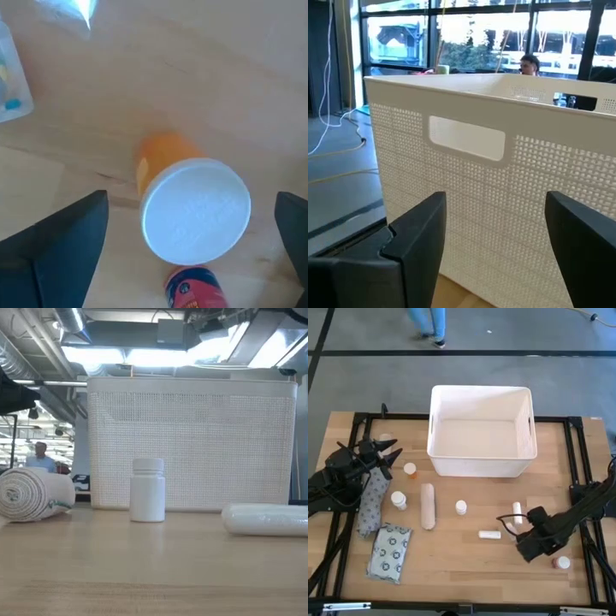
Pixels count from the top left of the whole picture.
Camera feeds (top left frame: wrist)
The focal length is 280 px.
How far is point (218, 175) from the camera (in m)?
0.102
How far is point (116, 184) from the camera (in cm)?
16.4
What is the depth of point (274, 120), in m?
0.170
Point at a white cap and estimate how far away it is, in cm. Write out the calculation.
Pixel: (192, 210)
Edges: (141, 211), (250, 211)
Size in pixels = 250 - 141 = 109 px
Actual size ≈ 4.3 cm
Depth = focal length × actual size / size in pixels = 280 × 4.3 / 109 = 11.0 cm
